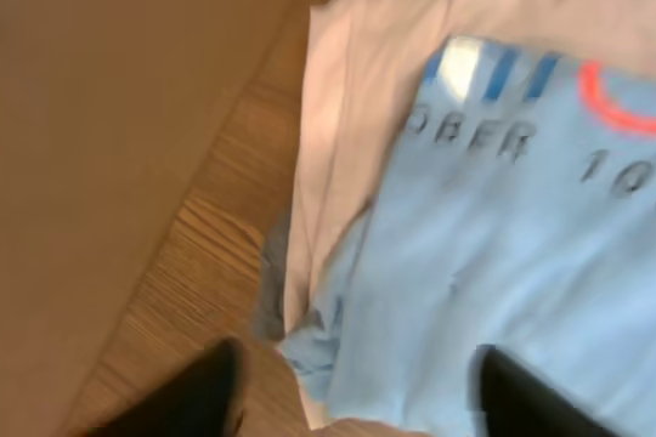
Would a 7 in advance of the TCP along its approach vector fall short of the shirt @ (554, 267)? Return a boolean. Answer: false
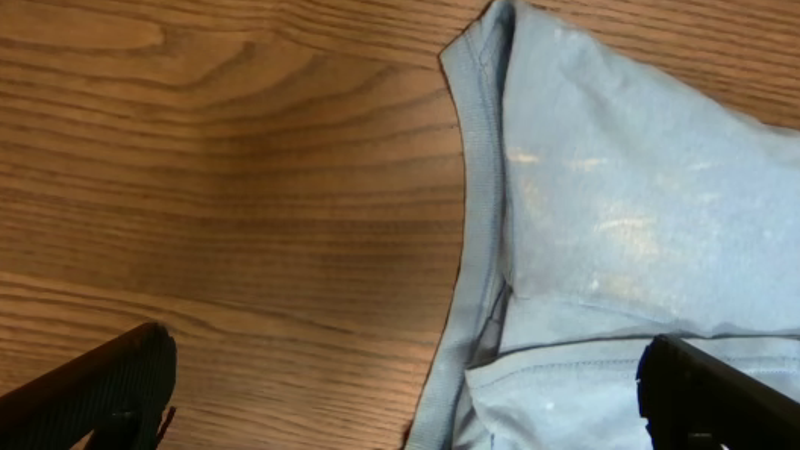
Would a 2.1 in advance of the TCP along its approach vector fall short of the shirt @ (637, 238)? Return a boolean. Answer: true
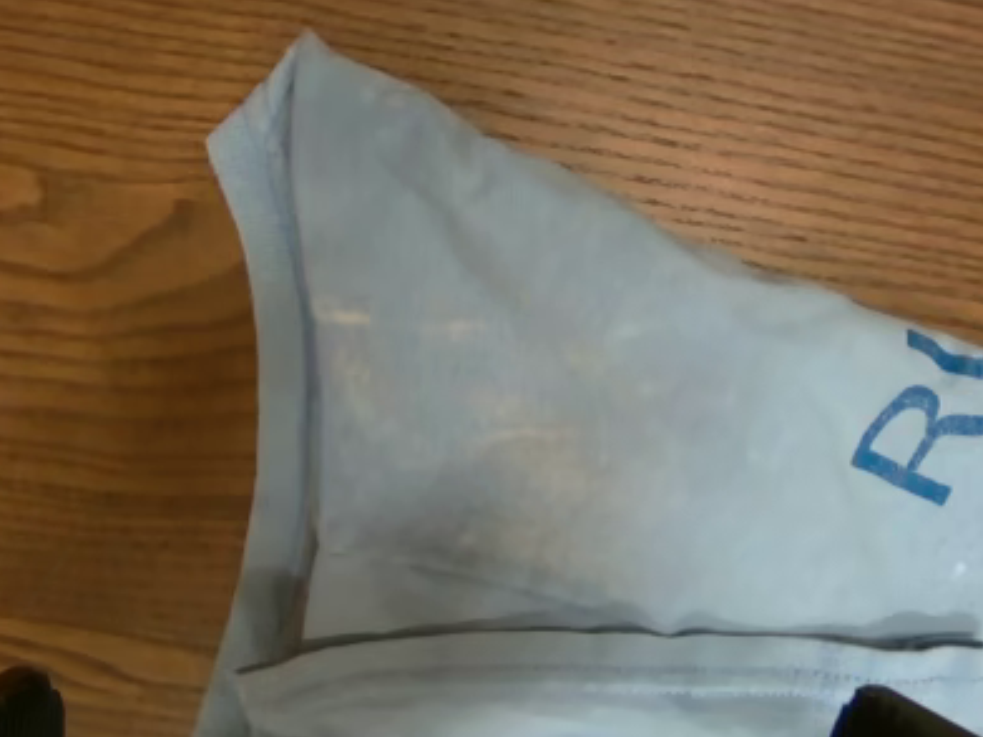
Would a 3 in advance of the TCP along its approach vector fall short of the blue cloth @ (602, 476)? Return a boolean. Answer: true
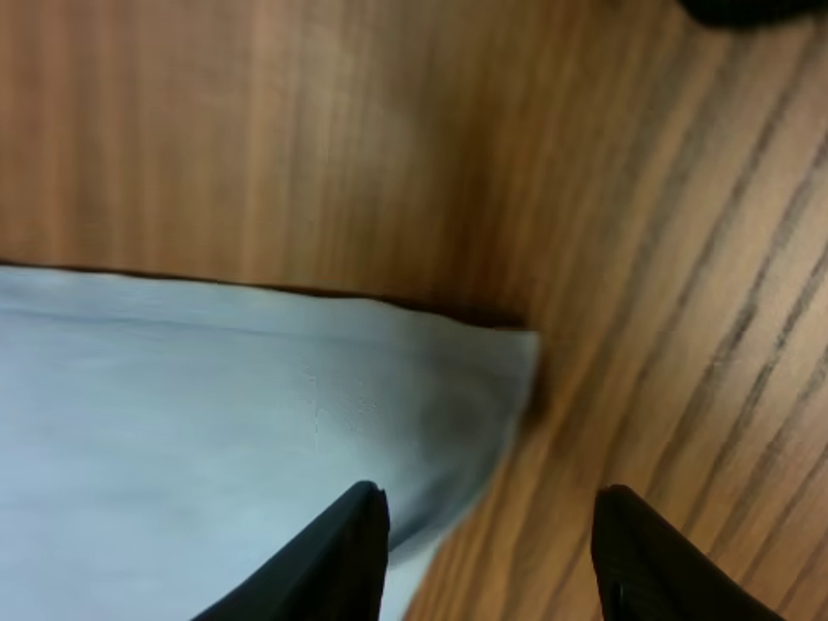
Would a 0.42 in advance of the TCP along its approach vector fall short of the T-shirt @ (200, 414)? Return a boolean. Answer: true
